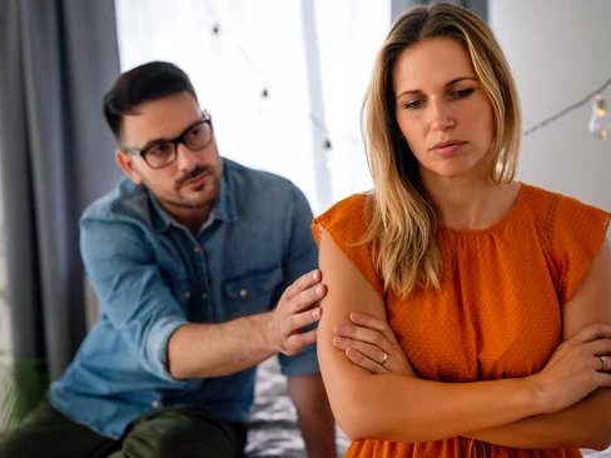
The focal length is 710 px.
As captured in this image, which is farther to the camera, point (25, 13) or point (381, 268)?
point (25, 13)

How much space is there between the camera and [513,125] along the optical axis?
1144 mm

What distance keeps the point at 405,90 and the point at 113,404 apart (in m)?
1.11

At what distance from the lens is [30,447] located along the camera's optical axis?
1643 mm

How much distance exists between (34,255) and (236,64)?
101 cm

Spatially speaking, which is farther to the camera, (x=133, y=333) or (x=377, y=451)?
(x=133, y=333)

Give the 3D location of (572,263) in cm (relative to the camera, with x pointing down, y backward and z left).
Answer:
(5, -110, -41)

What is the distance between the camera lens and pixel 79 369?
1861mm

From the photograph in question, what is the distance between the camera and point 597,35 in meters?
2.30

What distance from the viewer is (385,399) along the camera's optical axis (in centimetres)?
103

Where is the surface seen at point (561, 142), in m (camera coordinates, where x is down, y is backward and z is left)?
(-0.29, -2.39, -0.86)

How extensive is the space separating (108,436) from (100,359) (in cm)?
20

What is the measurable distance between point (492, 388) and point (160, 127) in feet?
3.18

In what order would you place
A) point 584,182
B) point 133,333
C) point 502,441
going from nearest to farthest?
point 502,441 → point 133,333 → point 584,182

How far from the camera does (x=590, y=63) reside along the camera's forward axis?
2.36 meters

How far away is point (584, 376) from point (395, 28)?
1.98 ft

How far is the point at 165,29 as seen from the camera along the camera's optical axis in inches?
102

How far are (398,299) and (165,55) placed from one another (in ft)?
5.86

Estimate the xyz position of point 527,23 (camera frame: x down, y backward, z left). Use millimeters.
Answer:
(-664, -2294, -716)

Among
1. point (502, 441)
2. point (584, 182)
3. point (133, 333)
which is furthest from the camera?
point (584, 182)

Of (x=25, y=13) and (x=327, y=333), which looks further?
(x=25, y=13)

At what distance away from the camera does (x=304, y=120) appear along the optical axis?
2.63 metres

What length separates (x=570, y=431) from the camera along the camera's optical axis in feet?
3.36
